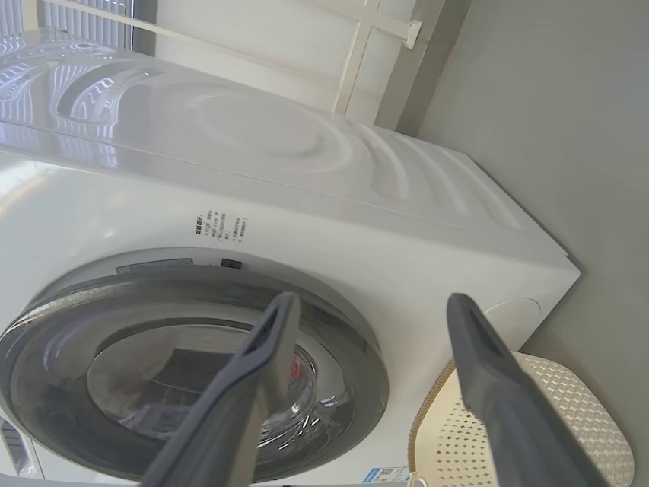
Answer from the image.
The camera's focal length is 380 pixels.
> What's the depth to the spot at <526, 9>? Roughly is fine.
About 0.67 metres.
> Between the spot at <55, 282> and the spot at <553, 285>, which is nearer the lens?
The spot at <55, 282>.
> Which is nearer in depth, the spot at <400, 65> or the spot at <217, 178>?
The spot at <217, 178>.
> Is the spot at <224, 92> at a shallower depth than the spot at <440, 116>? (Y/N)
Y.
